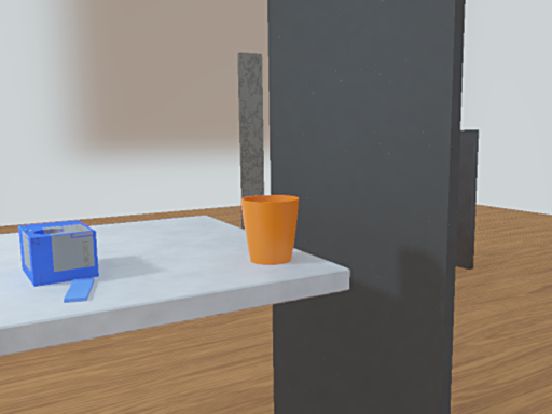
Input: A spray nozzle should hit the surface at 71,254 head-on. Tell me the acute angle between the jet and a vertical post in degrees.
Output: about 90 degrees
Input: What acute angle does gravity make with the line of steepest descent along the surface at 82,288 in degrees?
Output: about 89 degrees
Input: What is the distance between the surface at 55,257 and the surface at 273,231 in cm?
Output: about 27.7 cm
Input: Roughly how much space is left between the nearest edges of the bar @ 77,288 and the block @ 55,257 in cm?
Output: about 1.1 cm
